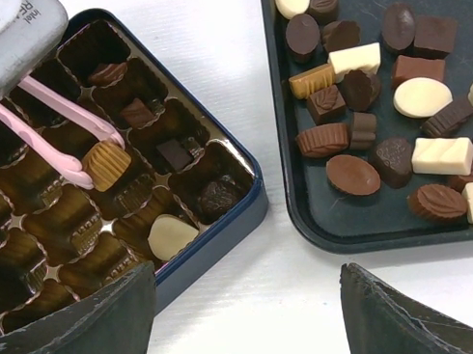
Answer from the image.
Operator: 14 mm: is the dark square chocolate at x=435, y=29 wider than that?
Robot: Yes
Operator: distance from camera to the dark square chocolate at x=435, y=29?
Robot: About 297 mm
